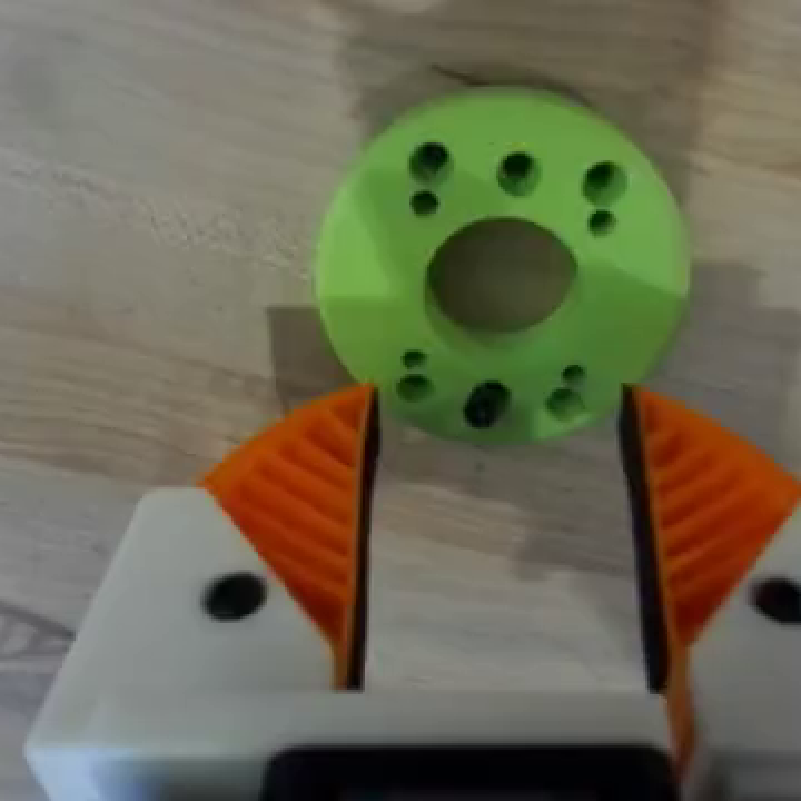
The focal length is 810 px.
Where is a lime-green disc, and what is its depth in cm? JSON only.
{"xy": [501, 154], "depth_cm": 17.6}
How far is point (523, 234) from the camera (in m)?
0.205
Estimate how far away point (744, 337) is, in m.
0.225
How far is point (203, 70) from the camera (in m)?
0.184
